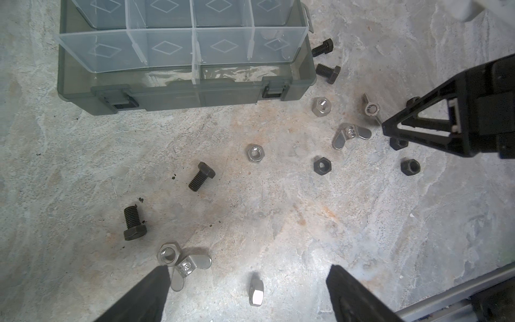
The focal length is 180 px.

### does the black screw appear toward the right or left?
left

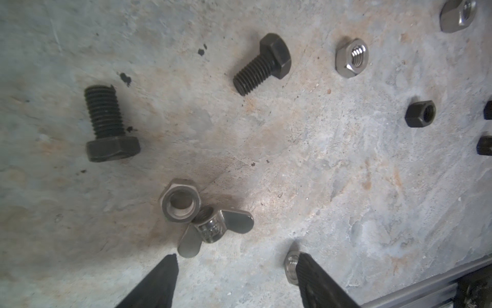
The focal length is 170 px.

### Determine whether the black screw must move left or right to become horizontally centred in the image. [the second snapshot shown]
right

